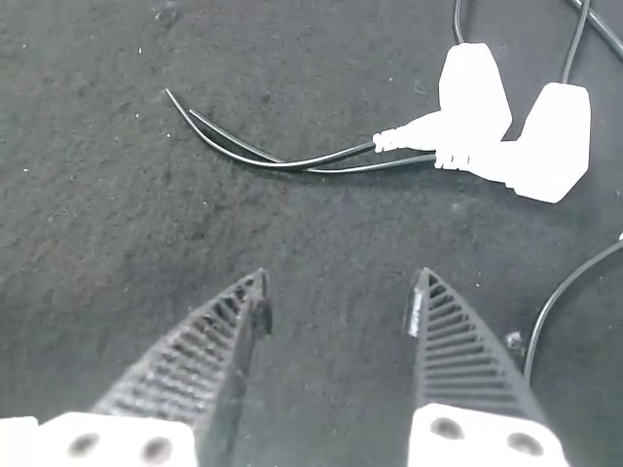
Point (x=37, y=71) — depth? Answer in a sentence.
Along the camera's viewing axis, point (x=37, y=71) is 25.1 cm out.
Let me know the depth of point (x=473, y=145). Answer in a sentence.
As far as I can tell, point (x=473, y=145) is 19.6 cm from the camera.
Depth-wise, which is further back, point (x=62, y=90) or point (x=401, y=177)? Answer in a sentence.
For point (x=62, y=90) versus point (x=401, y=177), the deeper object is point (x=62, y=90).
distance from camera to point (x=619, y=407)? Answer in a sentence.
The scene depth at point (x=619, y=407) is 16.9 cm.
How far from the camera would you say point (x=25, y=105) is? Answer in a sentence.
Point (x=25, y=105) has a depth from the camera of 24.2 cm.
